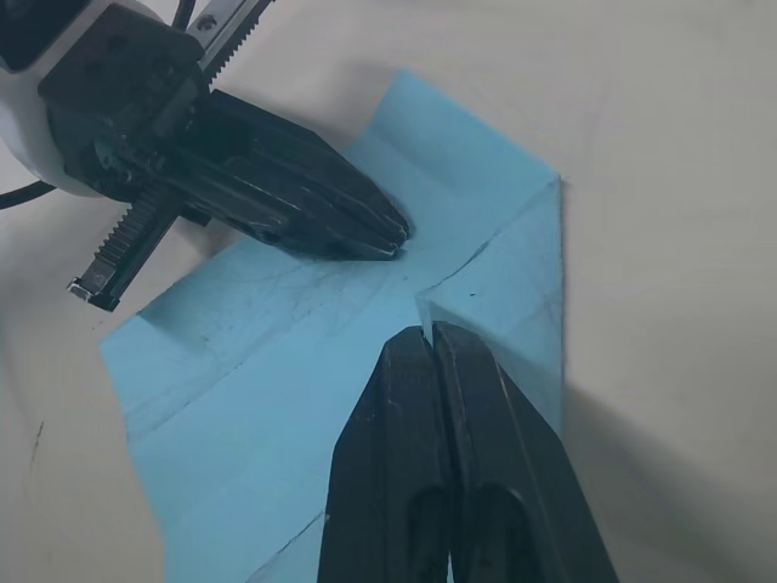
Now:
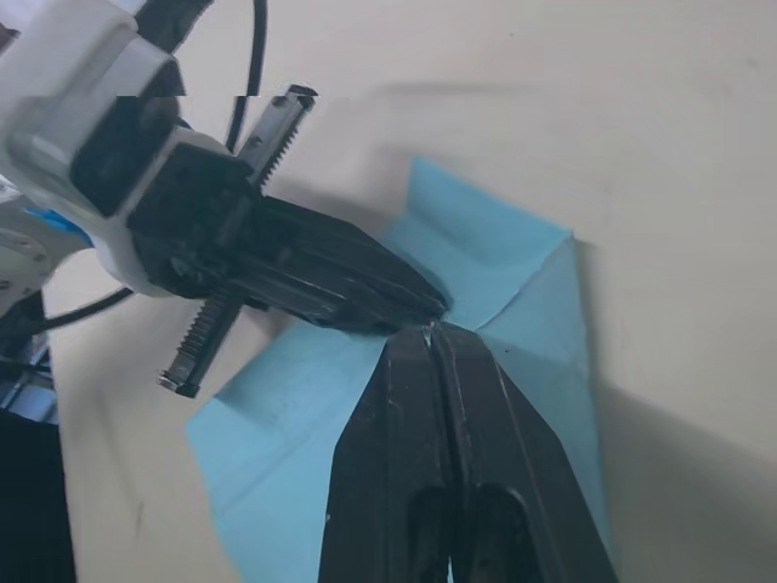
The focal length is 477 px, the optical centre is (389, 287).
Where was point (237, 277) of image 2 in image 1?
[175, 177]
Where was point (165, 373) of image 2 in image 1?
[78, 280]
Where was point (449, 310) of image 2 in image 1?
[411, 238]
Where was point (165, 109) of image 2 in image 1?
out of view
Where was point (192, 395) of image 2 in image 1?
[110, 308]
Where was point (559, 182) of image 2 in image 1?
[540, 119]
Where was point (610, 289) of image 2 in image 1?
[584, 231]
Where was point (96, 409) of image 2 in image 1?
out of view
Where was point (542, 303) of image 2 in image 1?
[515, 238]
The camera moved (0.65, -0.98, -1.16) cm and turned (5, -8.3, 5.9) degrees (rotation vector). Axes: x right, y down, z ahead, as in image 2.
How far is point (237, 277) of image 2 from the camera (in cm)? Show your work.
Match in image 1: (175, 177)
Lens distortion: small
Corrected for the turn = (175, 177) rotated by (-5, 8.3, -5.9) degrees = (248, 242)
Parallax in y = 242 − 277 = -35 px
Pixels from centre = 242 − 287 = -45 px
Depth = (focal length × move down − pixels from centre × move ahead) / parallax = (477 × (-0.98) − (-45) × (-1.16)) / (-35) = (-467.46 − 52.2) / (-35) = -519.66 / (-35) = 14.8 cm
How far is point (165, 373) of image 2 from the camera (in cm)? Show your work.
Match in image 1: (78, 280)
Lens distortion: small
Corrected for the turn = (78, 280) rotated by (-5, 8.3, -5.9) degrees = (170, 347)
Parallax in y = 347 − 373 = -26 px
Pixels from centre = 347 − 287 = 60 px
Depth = (focal length × move down − pixels from centre × move ahead) / parallax = (477 × (-0.98) − 60 × (-1.16)) / (-26) = (-467.46 − (-69.6)) / (-26) = -397.86 / (-26) = 15.3 cm
